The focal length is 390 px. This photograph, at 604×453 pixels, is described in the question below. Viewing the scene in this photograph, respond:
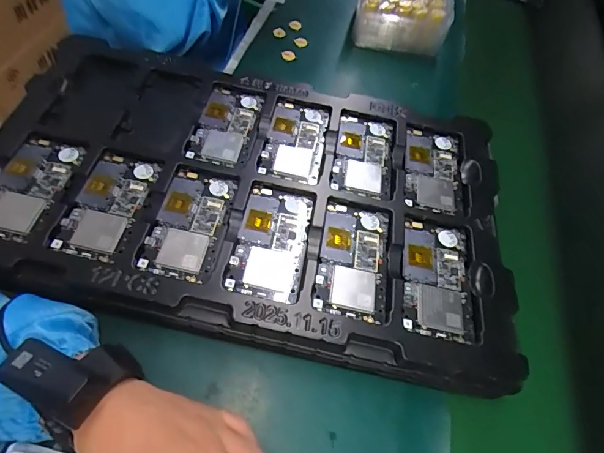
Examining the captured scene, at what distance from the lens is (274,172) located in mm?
431

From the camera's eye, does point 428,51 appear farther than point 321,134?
Yes

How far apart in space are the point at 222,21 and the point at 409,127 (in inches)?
12.87

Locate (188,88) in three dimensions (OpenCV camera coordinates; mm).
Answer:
(-145, -175, 484)

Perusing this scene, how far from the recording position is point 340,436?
0.338 meters

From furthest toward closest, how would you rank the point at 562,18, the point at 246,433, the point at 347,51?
1. the point at 562,18
2. the point at 347,51
3. the point at 246,433

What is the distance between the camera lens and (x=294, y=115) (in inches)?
19.04

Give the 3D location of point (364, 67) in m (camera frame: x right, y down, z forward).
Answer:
(0.096, -0.247, 0.616)

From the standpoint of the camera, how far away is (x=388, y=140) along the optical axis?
1.603 feet

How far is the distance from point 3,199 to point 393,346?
39.4 cm

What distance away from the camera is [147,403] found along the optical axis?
0.284 m

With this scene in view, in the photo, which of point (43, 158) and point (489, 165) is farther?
point (489, 165)

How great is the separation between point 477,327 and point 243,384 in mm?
221

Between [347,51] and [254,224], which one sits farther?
[347,51]

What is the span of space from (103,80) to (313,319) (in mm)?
394

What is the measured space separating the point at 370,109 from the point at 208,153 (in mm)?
211

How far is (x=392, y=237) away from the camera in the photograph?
409mm

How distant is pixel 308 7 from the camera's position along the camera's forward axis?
0.702 m

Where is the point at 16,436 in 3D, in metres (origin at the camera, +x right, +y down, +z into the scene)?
(-0.214, 0.158, 0.276)

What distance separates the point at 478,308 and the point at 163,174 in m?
0.343

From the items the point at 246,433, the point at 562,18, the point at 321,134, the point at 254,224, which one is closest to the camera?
the point at 246,433

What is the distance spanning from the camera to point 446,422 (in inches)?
13.90

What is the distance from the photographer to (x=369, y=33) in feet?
1.989
